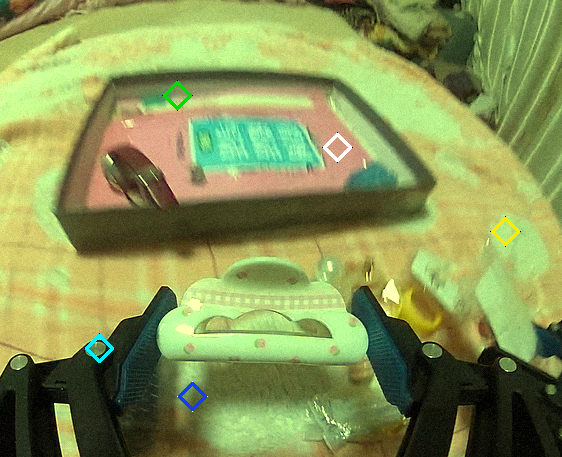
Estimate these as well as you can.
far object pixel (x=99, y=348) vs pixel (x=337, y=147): pixel (x=337, y=147)
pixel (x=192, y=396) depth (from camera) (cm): 13
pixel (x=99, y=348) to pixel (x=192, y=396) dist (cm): 9
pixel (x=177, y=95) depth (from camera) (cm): 31
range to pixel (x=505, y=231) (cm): 27
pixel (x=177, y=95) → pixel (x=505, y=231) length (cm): 44
